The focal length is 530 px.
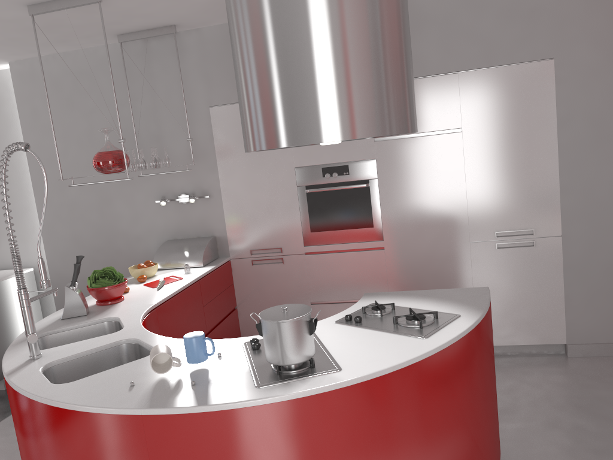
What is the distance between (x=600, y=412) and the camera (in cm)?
298

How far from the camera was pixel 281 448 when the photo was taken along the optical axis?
67.2 inches

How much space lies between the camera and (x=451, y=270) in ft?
12.5

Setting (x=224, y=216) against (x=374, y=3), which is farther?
(x=224, y=216)

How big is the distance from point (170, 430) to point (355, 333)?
814 millimetres

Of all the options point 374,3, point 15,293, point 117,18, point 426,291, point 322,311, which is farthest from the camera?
point 15,293

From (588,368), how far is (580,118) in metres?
1.65

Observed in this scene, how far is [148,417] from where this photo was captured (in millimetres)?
1702

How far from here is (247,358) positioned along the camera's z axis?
79.1 inches

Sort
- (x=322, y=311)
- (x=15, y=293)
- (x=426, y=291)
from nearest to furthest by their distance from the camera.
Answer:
(x=426, y=291) < (x=322, y=311) < (x=15, y=293)

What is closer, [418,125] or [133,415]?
[133,415]

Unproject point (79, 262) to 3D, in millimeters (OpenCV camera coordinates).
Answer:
(-1242, 175, 2903)

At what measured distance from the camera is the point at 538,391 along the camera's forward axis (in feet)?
10.8

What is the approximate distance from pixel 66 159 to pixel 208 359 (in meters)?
2.94

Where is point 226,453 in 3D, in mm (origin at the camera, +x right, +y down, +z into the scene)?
(-255, 712, 1695)

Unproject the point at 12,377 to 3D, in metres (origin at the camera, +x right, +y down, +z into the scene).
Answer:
(-1.17, 0.59, 2.11)

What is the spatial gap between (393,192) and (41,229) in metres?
2.36

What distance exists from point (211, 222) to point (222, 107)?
88cm

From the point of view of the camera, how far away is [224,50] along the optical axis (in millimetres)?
3878

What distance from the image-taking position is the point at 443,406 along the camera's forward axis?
6.45 feet

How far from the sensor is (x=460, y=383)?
203 cm

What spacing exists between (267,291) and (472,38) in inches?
91.5
